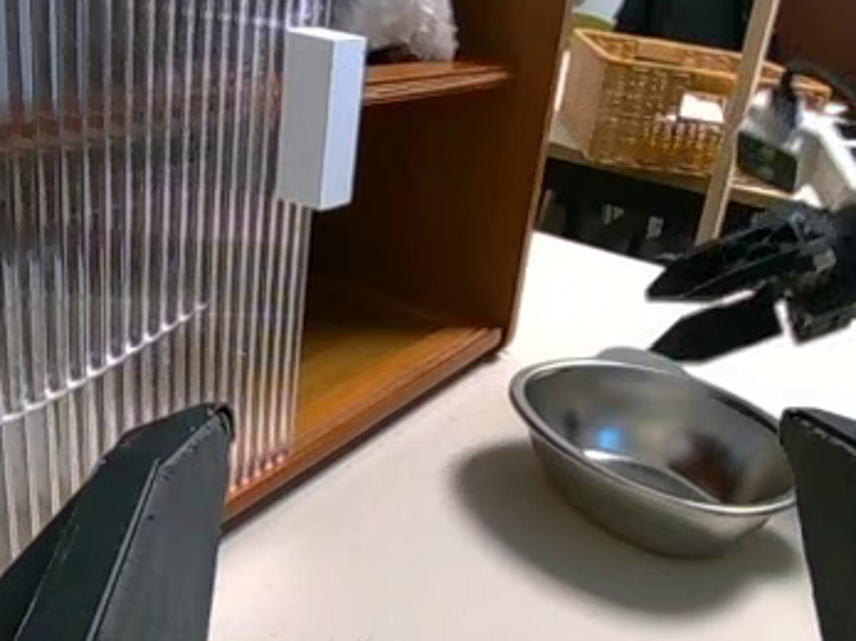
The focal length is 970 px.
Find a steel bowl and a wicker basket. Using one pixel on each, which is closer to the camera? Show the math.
Steel bowl: at (674, 462), depth ≈ 47.1 cm
Wicker basket: at (635, 92), depth ≈ 123.8 cm
Comparison: 47.1 < 123.8
Answer: steel bowl
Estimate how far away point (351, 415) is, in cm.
44.7
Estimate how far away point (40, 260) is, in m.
0.27
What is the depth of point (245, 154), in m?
0.33
